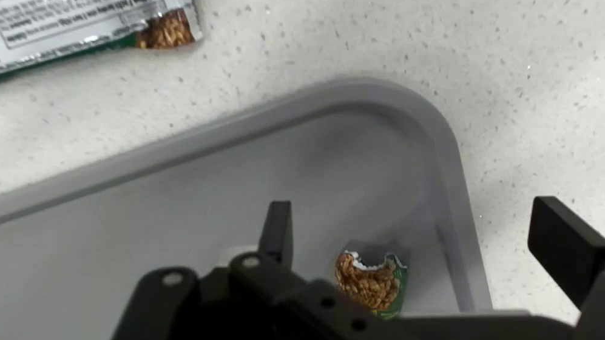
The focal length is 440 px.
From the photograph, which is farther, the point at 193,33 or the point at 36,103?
the point at 36,103

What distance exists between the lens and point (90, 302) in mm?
303

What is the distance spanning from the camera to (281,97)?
0.233m

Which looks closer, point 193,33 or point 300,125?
point 193,33

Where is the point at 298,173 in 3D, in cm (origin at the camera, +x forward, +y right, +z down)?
(25.4, -0.2, 0.2)

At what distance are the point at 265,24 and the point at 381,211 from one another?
0.418 feet

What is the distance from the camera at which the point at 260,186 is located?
0.258m

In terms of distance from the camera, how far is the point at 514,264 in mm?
291

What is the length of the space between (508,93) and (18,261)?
306mm

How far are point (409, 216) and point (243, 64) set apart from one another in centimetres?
13.2

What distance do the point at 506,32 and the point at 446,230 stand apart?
11.9cm

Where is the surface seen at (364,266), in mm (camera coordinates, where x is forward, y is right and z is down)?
(276, 39, 61)

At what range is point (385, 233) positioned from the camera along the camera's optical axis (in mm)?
275

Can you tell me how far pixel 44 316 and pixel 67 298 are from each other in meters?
0.025

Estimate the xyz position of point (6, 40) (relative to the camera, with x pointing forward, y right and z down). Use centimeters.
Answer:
(19.7, -12.6, -5.5)

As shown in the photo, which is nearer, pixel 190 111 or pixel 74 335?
pixel 190 111

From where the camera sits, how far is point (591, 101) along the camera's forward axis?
233 millimetres

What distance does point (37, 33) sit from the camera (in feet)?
0.640

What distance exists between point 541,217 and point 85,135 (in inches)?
8.80

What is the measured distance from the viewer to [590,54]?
220 millimetres

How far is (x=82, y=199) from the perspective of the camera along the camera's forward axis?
0.263m

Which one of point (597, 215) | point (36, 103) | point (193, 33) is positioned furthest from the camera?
point (597, 215)

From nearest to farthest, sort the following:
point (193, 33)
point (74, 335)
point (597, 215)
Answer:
point (193, 33) → point (597, 215) → point (74, 335)
